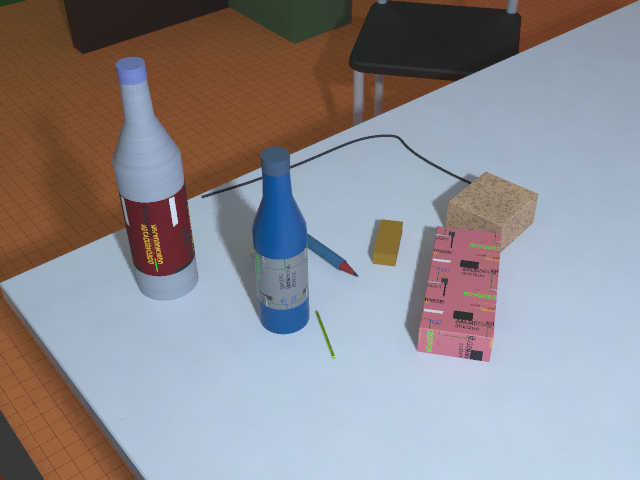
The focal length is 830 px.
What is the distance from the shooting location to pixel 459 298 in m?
0.953

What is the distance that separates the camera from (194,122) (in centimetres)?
283.0

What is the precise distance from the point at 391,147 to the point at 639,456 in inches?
24.09

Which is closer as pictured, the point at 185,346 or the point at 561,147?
the point at 185,346

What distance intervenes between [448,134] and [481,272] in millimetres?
376

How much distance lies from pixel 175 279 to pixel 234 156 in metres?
1.695

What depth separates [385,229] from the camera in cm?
108.7

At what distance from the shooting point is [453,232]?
104.8cm

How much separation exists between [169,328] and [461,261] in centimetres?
36.0

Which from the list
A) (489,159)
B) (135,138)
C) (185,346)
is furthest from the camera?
(489,159)

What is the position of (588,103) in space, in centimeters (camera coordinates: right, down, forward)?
(44.6, -22.7, 137.0)

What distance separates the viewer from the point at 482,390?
2.942 ft

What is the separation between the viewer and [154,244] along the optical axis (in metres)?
0.959

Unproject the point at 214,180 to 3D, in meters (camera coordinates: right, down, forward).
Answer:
(-0.327, -0.184, 2.558)

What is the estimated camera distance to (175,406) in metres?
0.886

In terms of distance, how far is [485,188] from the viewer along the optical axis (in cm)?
110.3

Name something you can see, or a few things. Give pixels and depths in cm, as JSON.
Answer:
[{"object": "box", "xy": [493, 208], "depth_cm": 106.8}, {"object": "block", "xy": [387, 242], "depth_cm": 106.6}]

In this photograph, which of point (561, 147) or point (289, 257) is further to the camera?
point (561, 147)
